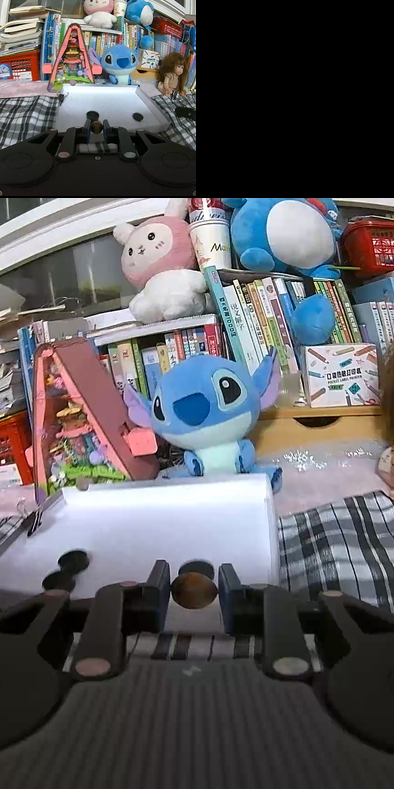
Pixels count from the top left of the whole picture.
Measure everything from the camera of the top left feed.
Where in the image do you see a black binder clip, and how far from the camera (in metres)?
(62, 97), 0.305 metres

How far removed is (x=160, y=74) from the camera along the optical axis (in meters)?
0.526

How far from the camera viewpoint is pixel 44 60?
41.7cm

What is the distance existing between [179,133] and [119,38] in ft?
1.444

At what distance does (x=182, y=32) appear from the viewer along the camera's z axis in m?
0.518

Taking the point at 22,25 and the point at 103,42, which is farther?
the point at 103,42

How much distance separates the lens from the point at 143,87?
50.2cm

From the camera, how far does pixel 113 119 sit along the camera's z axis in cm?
29.7

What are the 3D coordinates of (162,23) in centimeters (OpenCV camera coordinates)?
(37.2, -42.7, 46.1)

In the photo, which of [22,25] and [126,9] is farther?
[126,9]

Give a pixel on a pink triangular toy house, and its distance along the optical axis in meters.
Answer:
(72, 60), 0.360 meters

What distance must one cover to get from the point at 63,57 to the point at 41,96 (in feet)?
0.487

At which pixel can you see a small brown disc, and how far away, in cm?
(96, 128), 14.4 cm

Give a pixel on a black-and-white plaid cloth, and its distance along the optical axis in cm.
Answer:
(15, 111), 25.6 cm

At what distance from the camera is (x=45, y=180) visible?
38 millimetres

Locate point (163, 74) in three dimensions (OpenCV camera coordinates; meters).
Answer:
(0.341, -0.121, 0.512)

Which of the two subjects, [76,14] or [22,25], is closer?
[22,25]

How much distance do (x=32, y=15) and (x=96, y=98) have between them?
0.434 m

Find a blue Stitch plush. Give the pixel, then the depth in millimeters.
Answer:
(119, 63), 381 millimeters

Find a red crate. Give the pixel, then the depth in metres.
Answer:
(18, 66), 0.378 metres

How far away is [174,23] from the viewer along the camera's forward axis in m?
0.443

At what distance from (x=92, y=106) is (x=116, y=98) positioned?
0.097 metres

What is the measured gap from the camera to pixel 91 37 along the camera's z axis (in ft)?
1.521
